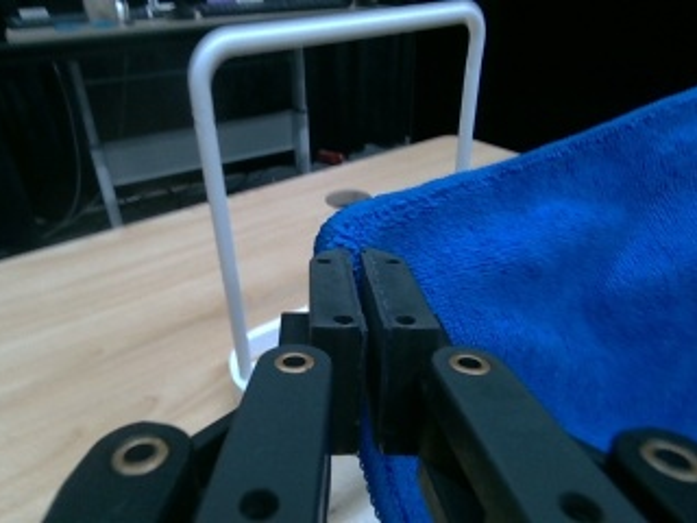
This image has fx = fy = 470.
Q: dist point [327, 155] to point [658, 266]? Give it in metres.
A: 2.3
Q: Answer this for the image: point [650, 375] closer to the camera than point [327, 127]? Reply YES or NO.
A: YES.
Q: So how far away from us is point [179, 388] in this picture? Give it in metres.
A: 0.3
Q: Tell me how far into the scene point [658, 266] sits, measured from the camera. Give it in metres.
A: 0.2
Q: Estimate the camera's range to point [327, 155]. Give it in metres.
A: 2.4
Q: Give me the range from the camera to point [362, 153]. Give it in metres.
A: 2.5
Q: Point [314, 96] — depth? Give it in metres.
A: 2.3
